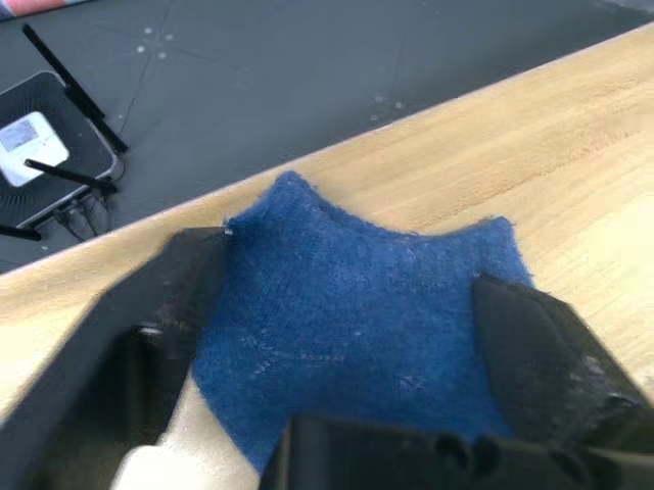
| the black router seen at [52, 144] depth | 0.829 m. |
| straight-line distance the spot at pixel [514, 274] to the blue knit seen at [359, 326] | 0.050 m. |
| measured depth of the spot at pixel [219, 306] | 0.105 m. |
| the spot at pixel [219, 306] to the black router seen at [52, 144] straight line | 0.932 m. |
| the spot at pixel [79, 294] to the spot at pixel [194, 238] dist | 0.055 m. |
| nearer to lens (the spot at pixel [239, 447] / the spot at pixel [628, 381]) | The spot at pixel [628, 381]. |
| camera depth of the blue knit seen at [359, 326] | 0.103 m. |
| farther target (the spot at pixel [79, 294], the spot at pixel [194, 261]) | The spot at pixel [79, 294]. |
